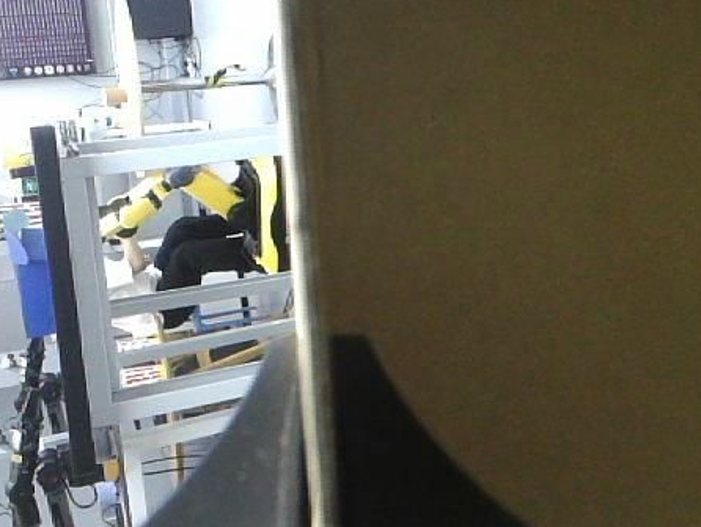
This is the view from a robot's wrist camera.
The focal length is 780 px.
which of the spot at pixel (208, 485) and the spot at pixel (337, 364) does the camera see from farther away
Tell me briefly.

The spot at pixel (337, 364) is farther.

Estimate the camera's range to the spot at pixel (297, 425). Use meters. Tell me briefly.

Looks like 0.091 m.

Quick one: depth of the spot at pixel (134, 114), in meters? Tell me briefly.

About 3.200 m.

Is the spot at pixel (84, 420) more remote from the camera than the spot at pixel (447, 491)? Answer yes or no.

Yes.

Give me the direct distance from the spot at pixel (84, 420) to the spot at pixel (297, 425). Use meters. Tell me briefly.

It's about 1.233 m.

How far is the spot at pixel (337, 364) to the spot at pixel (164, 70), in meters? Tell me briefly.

Roughly 4.574 m.

